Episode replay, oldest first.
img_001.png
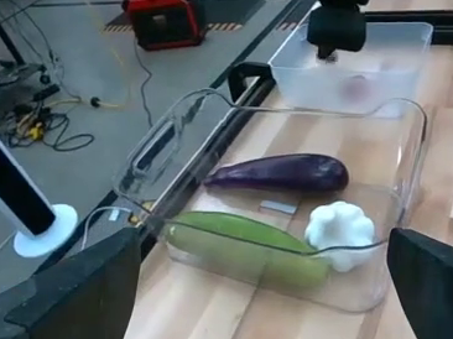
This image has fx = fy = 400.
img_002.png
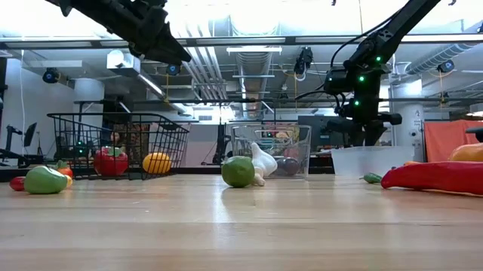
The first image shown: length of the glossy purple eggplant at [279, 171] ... 156 millimetres
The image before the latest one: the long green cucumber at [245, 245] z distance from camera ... 358 millimetres
